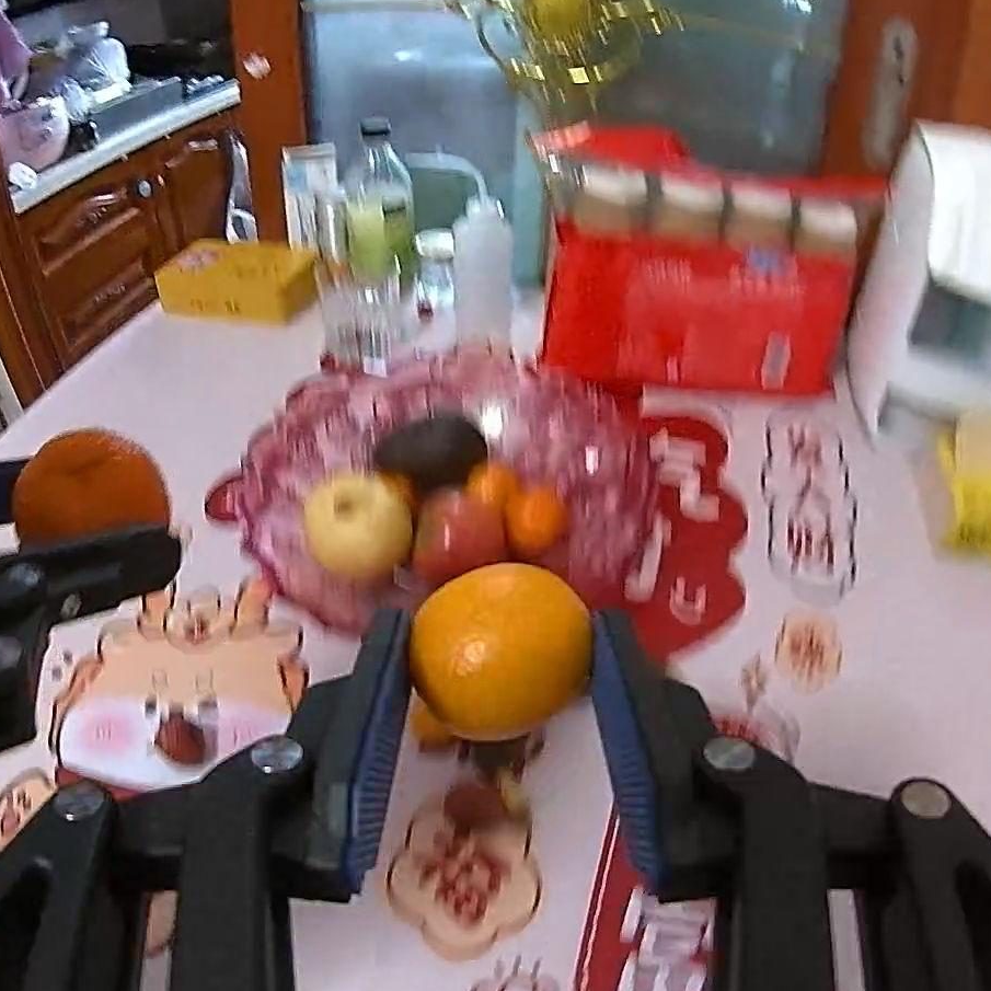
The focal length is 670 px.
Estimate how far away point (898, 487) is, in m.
0.528
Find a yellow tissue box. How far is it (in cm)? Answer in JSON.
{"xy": [214, 278], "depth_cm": 67.9}
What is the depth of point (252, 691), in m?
0.377
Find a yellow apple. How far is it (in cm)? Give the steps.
Pixel: (354, 516)
Edges: (303, 526), (412, 526)
Size in the image = 412 - 303 = 109 px
Physical size ≈ 6.8 cm
Distance from the camera = focal length * physical size / size in the image = 670 * 6.8 / 109 = 41.8 cm
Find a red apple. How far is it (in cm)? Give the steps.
Pixel: (463, 536)
Edges: (414, 547), (501, 515)
Size in the image = sqrt((501 - 414)^2 + (547 - 515)^2) = 93 px
Physical size ≈ 5.7 cm
Distance from the camera = focal length * physical size / size in the image = 670 * 5.7 / 93 = 41.1 cm
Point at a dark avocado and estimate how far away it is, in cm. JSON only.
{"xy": [433, 451], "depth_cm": 46.7}
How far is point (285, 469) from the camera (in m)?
0.451
